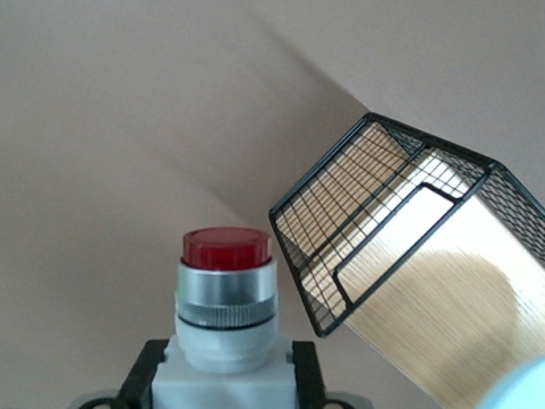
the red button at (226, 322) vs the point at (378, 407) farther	the point at (378, 407)
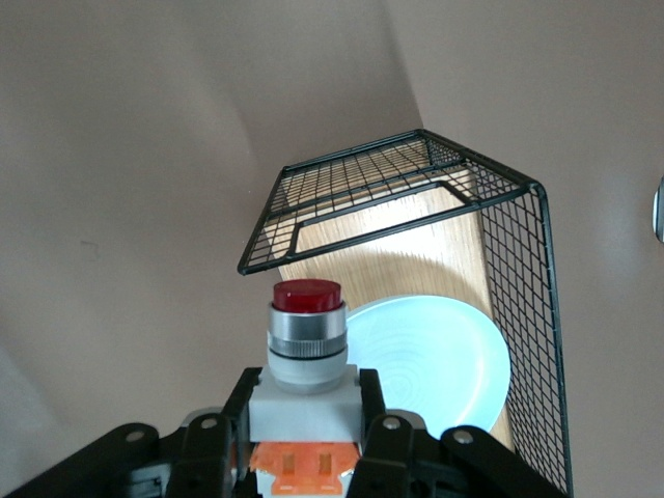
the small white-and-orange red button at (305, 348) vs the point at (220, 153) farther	the point at (220, 153)
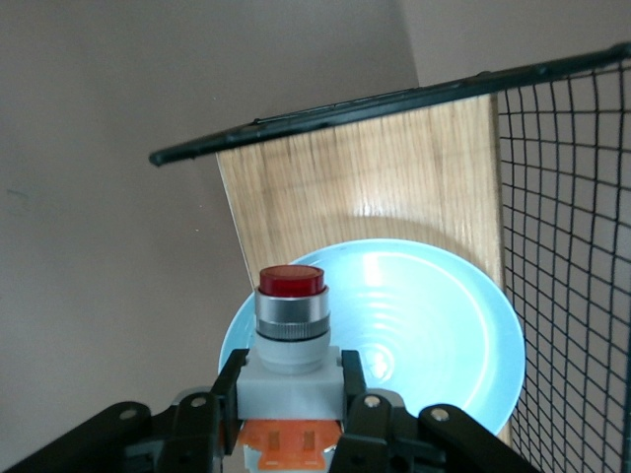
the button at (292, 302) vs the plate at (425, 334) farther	the plate
